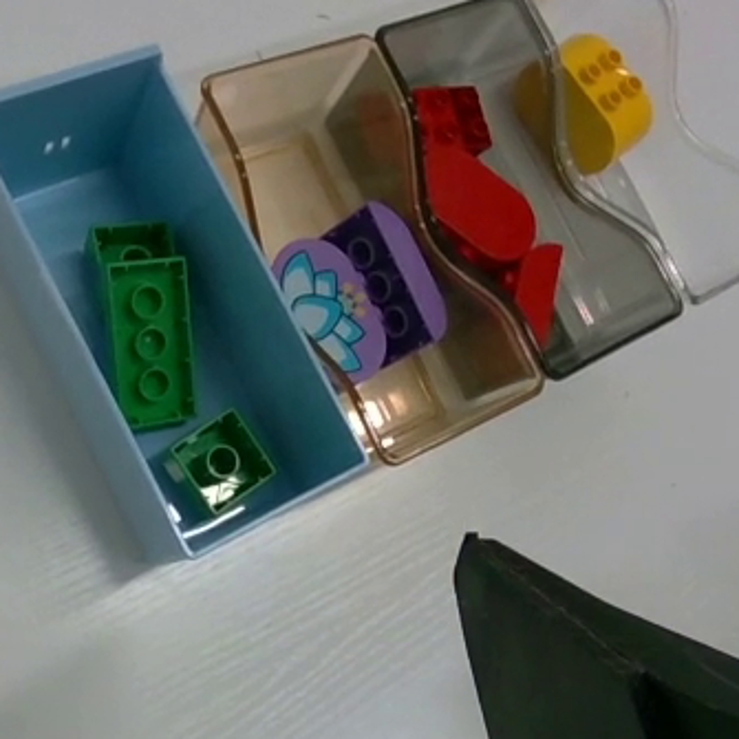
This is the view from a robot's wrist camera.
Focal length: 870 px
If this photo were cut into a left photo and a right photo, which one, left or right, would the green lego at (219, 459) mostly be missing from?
Right
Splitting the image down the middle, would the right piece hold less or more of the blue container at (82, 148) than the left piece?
Less
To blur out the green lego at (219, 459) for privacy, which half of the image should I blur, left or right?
Left
